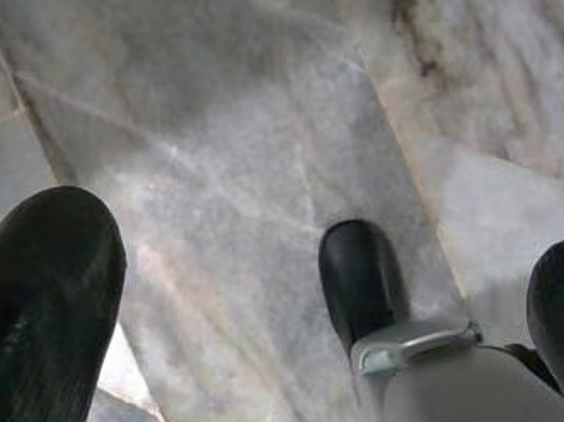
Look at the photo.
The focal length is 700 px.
The spot at pixel [341, 181] has a depth from the camera of 25.7 inches.
In this image, the depth of the spot at pixel [253, 104] is roughly 25.6 inches.
From the look of it, the spot at pixel [385, 252] is 25.7 inches from the camera.
The estimated depth of the spot at pixel [205, 182] from the camera is 25.8 inches.
From the viewpoint of this photo, the spot at pixel [501, 208] is 25.7 inches away.
The spot at pixel [162, 2] lies at a distance from the spot at pixel [385, 252] of about 12.3 inches.
